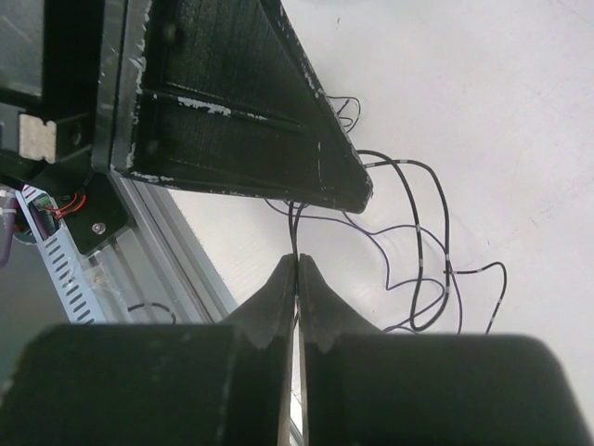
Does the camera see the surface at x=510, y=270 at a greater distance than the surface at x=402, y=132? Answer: No.
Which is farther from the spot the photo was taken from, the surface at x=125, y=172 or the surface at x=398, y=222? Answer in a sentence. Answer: Comparing the surface at x=398, y=222 and the surface at x=125, y=172, the more distant object is the surface at x=398, y=222.
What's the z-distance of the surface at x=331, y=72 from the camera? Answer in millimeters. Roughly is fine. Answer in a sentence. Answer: The surface at x=331, y=72 lies at roughly 407 mm from the camera.
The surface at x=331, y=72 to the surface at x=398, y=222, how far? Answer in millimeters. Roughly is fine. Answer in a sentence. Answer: A straight line from the surface at x=331, y=72 to the surface at x=398, y=222 would be 186 mm long.
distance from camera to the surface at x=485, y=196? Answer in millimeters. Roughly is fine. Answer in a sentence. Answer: The estimated depth of the surface at x=485, y=196 from the camera is 346 mm.
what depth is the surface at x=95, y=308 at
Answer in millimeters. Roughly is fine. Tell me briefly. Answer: The depth at the surface at x=95, y=308 is 393 mm.
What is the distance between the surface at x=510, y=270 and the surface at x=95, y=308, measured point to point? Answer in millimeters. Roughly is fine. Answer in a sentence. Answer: The straight-line distance between the surface at x=510, y=270 and the surface at x=95, y=308 is 424 mm.
